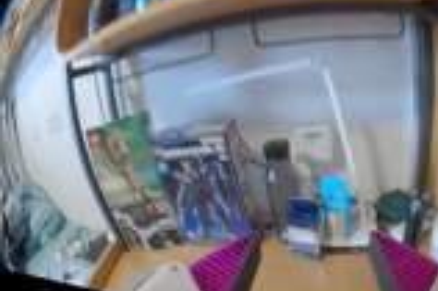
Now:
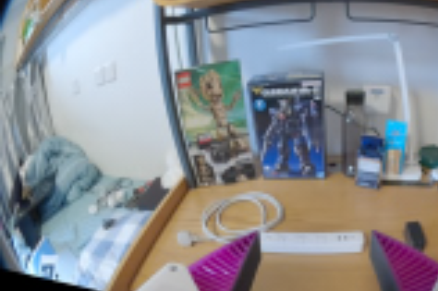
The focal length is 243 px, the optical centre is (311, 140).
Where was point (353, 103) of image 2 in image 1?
[274, 159]
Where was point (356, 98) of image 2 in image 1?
[277, 151]
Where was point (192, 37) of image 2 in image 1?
[109, 86]
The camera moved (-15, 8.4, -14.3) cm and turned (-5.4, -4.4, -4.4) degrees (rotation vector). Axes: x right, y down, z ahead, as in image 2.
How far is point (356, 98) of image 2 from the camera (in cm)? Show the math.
Match in image 1: (277, 151)
Lens distortion: small
Without the rotation = (277, 151) rotated by (5.4, 4.4, 4.4) degrees = (296, 126)
Shift in x = 296 − 356 = -60 px
Pixels from centre = 296 − 311 = -15 px
Depth = (focal length × move right − pixels from centre × move ahead) ÷ shift = (243 × (-15) − (-15) × (-14.3)) ÷ (-60) = (-3645 − 214.5) ÷ (-60) = -3859.5 ÷ (-60) = 64.3 cm
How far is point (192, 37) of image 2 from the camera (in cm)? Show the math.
Match in image 1: (109, 86)
Lens distortion: too large to triangulate
Depth ≈ 68.2 cm
